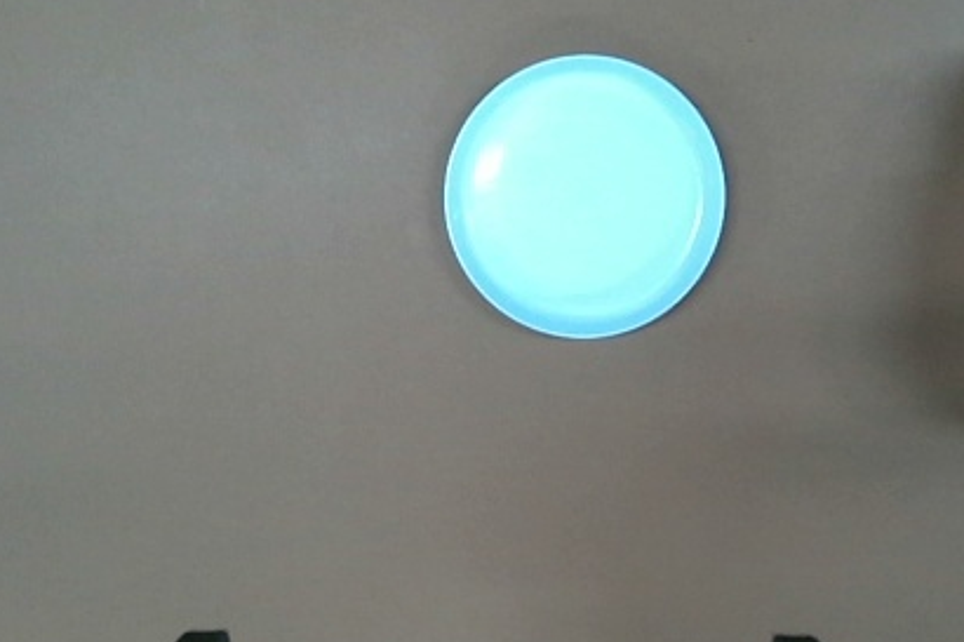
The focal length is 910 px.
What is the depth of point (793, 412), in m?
0.637
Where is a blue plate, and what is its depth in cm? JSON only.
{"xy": [584, 172], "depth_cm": 61.3}
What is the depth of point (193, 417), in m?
0.652
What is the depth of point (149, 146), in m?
0.627
